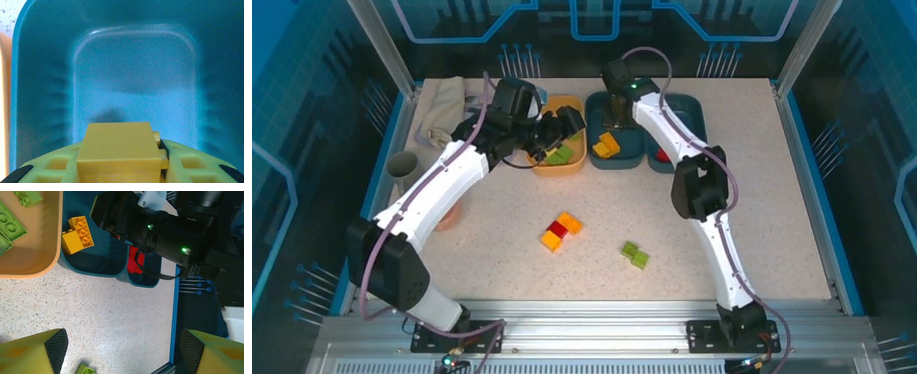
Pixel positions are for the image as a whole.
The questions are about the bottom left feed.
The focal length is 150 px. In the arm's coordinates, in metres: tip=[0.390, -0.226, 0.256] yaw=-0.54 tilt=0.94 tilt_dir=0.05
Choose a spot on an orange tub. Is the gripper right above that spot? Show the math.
Orange tub: pixel (38, 269)
Where the gripper would land: (20, 300)
Gap right in the image ≈ 0.012 m
Gap up in the image ≈ 0.052 m
Image right, in the arm's axes = (cos(yaw), sin(yaw)) = (cos(-0.54), sin(-0.54)) = (0.858, -0.514)
Image up, in the arm's axes = (-sin(yaw), cos(yaw)) = (0.514, 0.858)
Move = gap right × image right + gap up × image up = 0.012 × (0.858, -0.514) + 0.052 × (0.514, 0.858) = (0.037, 0.038) m
New position = tip + move = (0.390, -0.226) + (0.037, 0.038) = (0.427, -0.188) m
Distance to move = √(0.037² + 0.038²) = 0.053 m
Lined up (within 0.02 m)? 0.053 ≥ 0.02, so no
